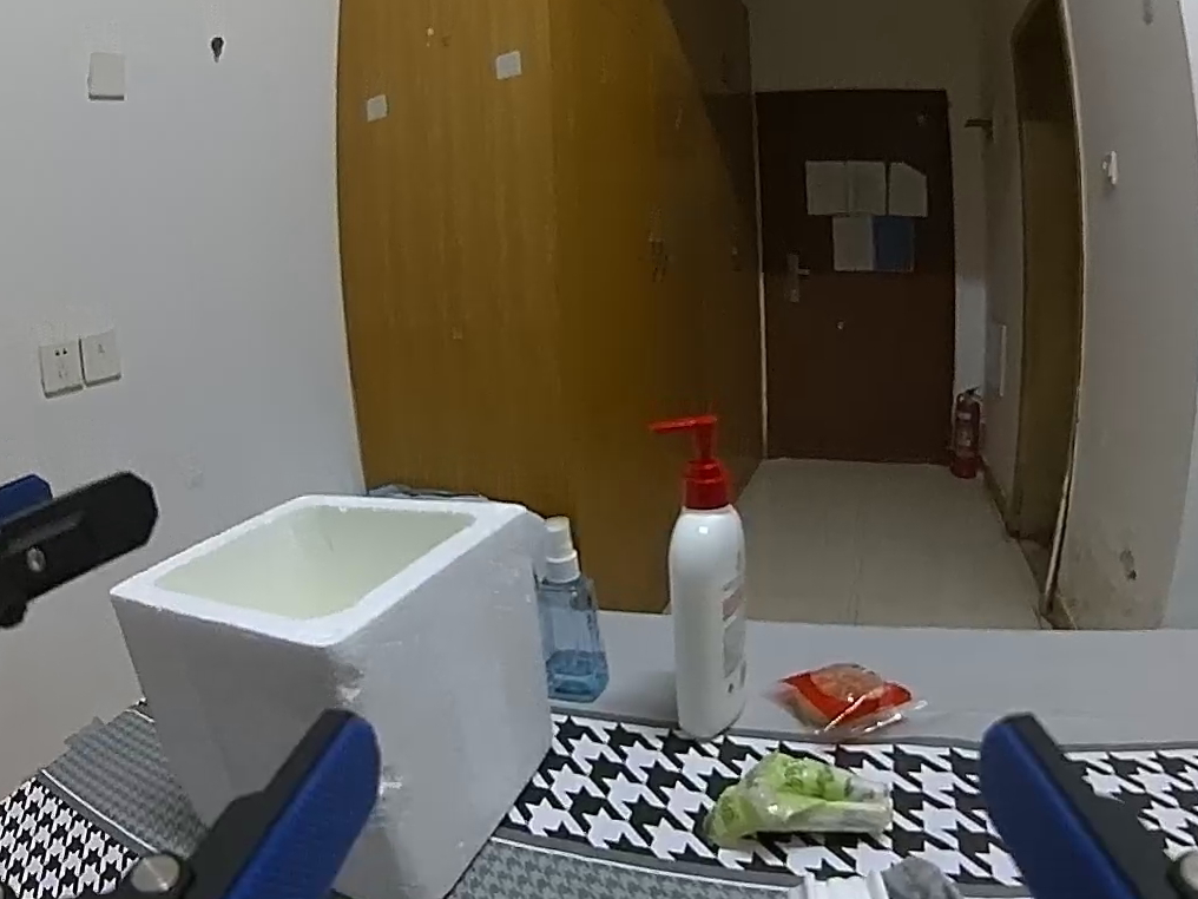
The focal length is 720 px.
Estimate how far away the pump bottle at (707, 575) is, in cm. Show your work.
Physical size ≈ 4.8 cm
Edges: (668, 579), (745, 573)
Apparent size = sqrt((745 - 668)^2 + (579 - 573)^2) = 77 px
Depth = focal length * physical size / apparent size = 720 * 4.8 / 77 = 44.9 cm
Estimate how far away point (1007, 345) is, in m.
2.88
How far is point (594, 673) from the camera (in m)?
0.50
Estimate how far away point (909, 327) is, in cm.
365.8
